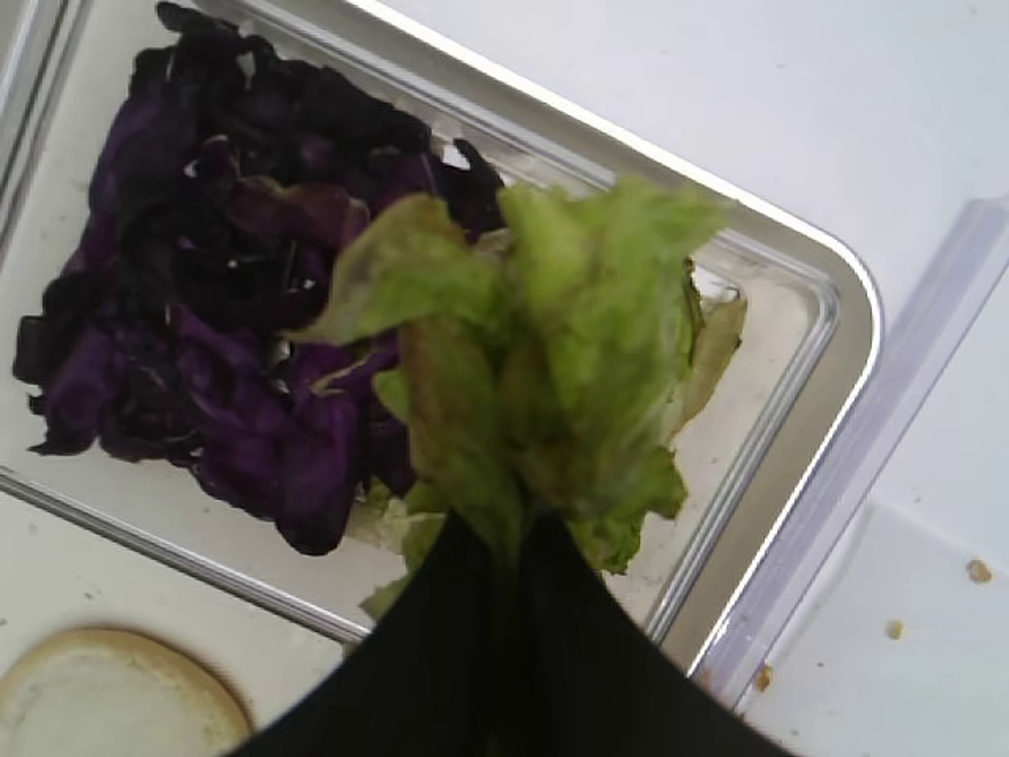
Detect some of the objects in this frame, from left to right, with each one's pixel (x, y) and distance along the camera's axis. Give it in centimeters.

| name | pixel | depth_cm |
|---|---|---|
| bread bun | [84, 693] | 24.3 |
| purple cabbage | [229, 183] | 20.0 |
| brown crumb | [763, 678] | 25.2 |
| metal tray | [809, 347] | 23.0 |
| clear plastic strip | [973, 257] | 22.7 |
| brown crumb | [978, 571] | 24.4 |

